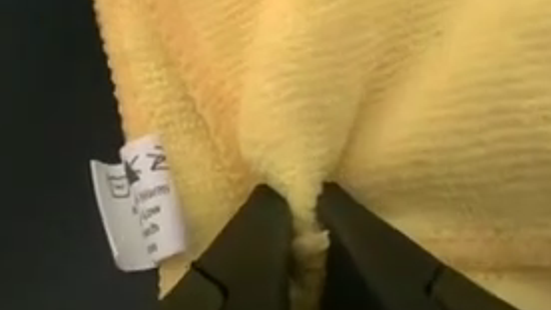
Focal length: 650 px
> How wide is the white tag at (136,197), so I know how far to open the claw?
0.013 meters
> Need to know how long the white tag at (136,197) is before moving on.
0.020 meters
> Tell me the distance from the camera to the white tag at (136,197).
0.106 meters
